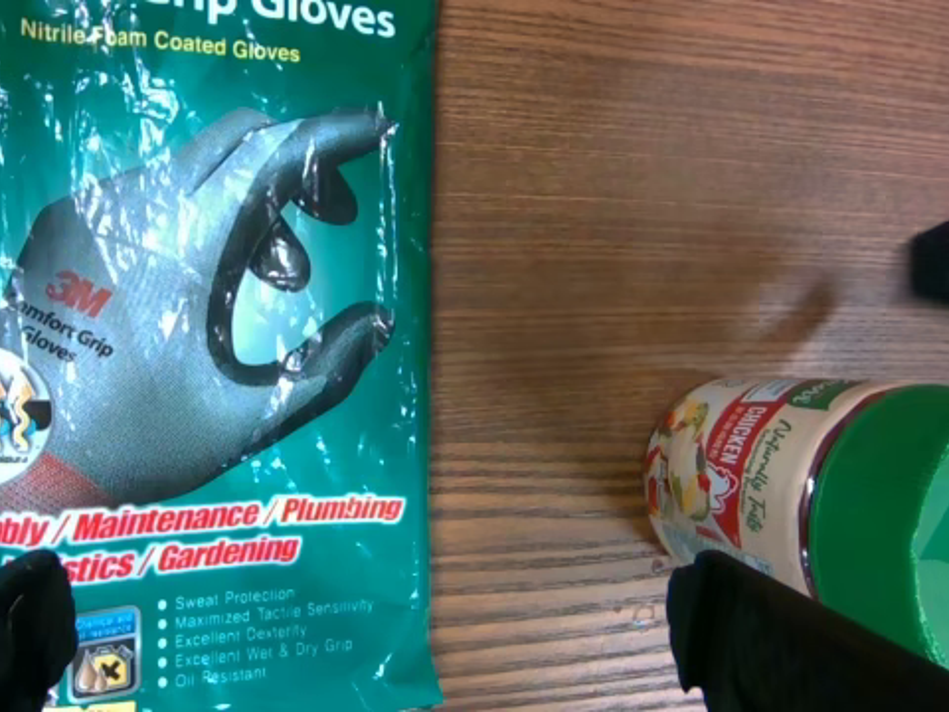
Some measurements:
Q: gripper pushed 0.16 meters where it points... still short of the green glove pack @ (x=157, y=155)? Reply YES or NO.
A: NO.
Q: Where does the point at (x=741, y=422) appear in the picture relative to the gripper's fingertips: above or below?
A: Above.
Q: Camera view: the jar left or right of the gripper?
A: Right.
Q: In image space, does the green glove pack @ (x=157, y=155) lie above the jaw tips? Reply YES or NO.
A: YES.
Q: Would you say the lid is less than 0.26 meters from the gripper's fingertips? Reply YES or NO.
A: YES.
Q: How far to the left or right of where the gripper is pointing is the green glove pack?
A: Left: 0.053 meters.
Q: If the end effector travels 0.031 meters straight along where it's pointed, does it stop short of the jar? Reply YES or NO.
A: YES.
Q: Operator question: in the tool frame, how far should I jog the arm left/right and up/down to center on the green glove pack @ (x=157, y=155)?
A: Left: 0.053 meters, up: 0.048 meters.
